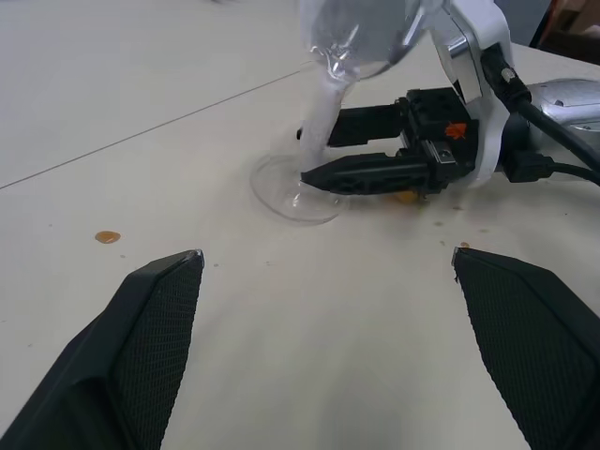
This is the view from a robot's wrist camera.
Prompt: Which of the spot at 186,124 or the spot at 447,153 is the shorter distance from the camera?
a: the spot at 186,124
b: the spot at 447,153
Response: b

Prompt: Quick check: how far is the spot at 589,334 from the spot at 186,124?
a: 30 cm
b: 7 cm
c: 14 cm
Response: a

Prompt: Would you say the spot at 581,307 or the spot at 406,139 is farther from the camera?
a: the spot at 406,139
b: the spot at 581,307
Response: a

